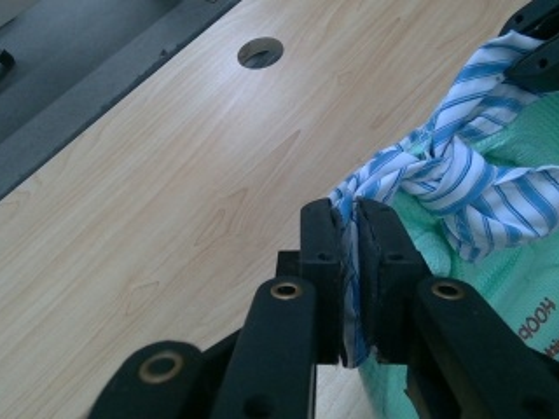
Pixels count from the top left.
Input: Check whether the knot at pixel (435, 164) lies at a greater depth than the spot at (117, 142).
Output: Nope
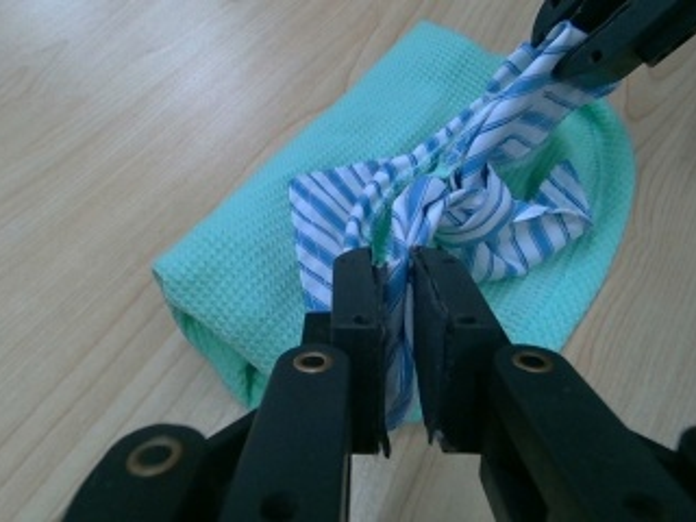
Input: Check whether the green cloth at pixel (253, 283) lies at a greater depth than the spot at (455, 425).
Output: Yep
